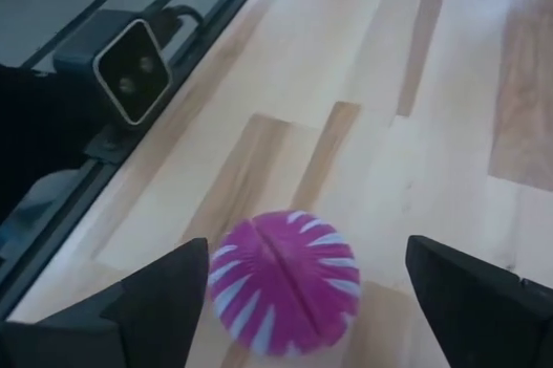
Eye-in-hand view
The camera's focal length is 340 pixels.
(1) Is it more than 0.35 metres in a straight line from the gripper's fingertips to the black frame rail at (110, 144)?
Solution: Nope
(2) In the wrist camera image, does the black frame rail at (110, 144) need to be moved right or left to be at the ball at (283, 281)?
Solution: Right
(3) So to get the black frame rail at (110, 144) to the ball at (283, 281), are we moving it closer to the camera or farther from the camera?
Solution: Closer
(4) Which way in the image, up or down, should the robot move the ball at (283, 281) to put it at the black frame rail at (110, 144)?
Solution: Up
